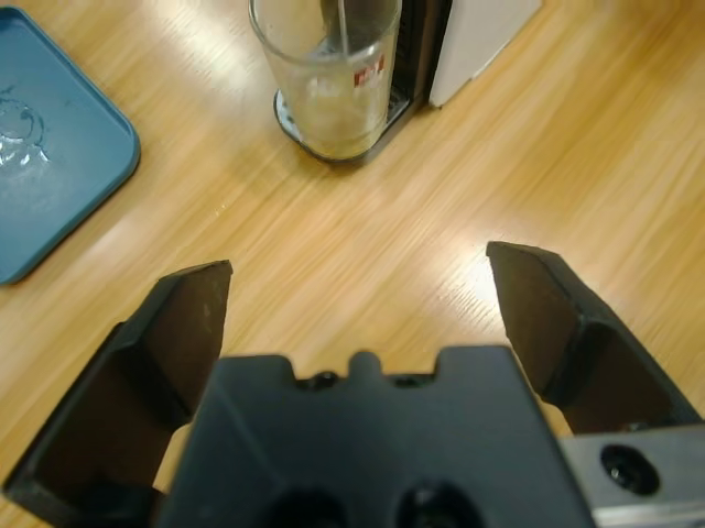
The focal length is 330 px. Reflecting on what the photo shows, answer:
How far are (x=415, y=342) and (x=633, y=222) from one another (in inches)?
7.44

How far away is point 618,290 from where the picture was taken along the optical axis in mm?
238

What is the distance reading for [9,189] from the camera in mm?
258

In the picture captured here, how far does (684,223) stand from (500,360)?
0.980ft

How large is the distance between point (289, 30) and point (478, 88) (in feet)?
0.51

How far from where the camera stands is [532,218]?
9.73 inches

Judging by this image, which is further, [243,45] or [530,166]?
[243,45]

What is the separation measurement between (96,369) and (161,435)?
2.8 centimetres

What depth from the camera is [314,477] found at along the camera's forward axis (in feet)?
0.14

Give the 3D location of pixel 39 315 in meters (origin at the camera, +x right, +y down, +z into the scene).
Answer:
(-0.244, 0.023, 0.244)

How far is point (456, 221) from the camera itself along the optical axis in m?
0.25

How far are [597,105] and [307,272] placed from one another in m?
0.27

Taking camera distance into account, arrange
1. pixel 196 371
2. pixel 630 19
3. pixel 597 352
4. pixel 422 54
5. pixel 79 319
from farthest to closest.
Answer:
1. pixel 630 19
2. pixel 79 319
3. pixel 422 54
4. pixel 196 371
5. pixel 597 352

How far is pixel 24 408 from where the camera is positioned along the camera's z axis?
23.4 centimetres

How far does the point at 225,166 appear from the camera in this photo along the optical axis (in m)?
0.26

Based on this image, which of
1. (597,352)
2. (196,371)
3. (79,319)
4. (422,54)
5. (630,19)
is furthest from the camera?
(630,19)

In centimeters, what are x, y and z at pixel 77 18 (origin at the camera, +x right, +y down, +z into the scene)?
(-25.8, -24.4, 28.2)

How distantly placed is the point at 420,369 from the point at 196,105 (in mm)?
275

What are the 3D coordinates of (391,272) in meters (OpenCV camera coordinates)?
(0.024, -0.010, 0.244)

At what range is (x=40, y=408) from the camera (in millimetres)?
234

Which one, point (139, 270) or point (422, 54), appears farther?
point (139, 270)

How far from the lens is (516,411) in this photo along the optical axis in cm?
4.8
